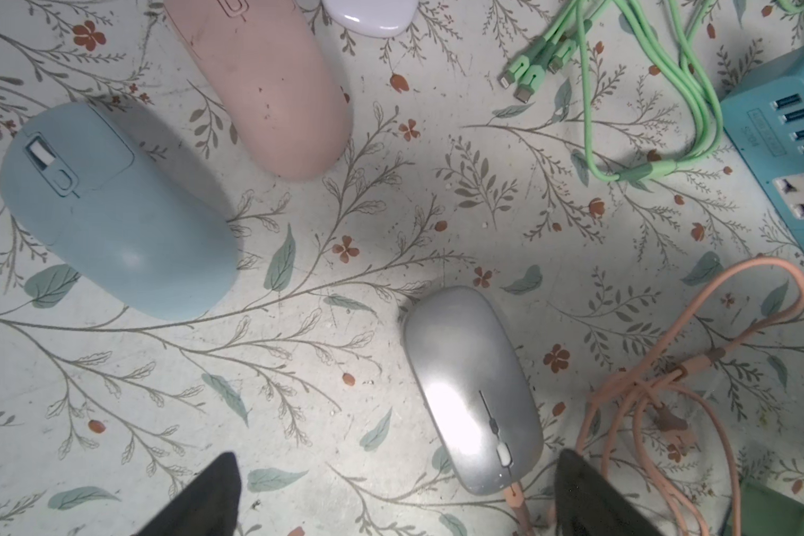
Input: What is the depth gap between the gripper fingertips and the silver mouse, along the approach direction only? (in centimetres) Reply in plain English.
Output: Roughly 8.0 cm ahead of the tips.
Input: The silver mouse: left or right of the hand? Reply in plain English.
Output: Right.
